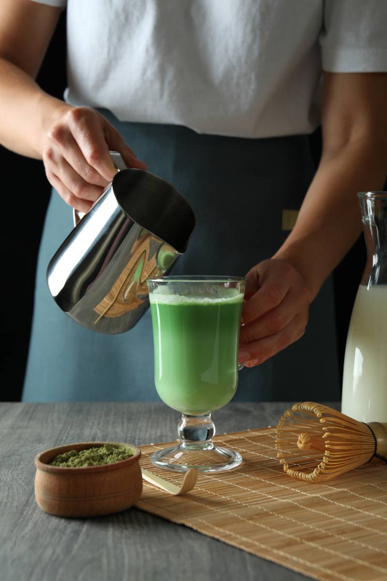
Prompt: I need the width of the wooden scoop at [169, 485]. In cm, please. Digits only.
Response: 0.8

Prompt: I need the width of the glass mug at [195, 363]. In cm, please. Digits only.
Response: 6.3

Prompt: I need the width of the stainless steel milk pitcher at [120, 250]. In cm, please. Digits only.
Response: 8.5

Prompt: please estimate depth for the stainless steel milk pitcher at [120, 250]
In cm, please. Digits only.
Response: 82.1

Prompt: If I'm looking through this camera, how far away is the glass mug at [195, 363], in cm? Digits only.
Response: 80.4

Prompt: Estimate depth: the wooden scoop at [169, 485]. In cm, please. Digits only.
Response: 74.3

